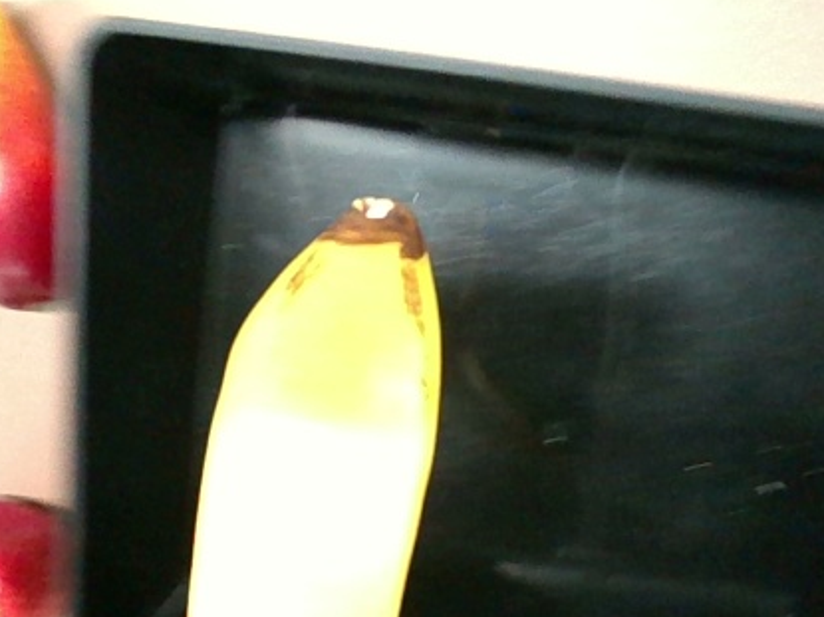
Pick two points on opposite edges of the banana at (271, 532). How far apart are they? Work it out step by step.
Physical size ≈ 3.2 cm
Opposite edges: (195, 519), (410, 558)
Size in pixels = √((410 − 195)² + (558 − 519)²) = 219 px
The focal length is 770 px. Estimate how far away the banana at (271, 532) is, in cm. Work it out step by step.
Distance = focal length × physical size / size in pixels = 770 × 3.2 / 219 = 11.3 cm
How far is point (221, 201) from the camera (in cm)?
30.4
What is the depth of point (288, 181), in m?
0.30
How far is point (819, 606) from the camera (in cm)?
30.7
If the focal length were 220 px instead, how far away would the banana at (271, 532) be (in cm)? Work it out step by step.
Distance = focal length × physical size / size in pixels = 220 × 3.2 / 219 = 3.2 cm
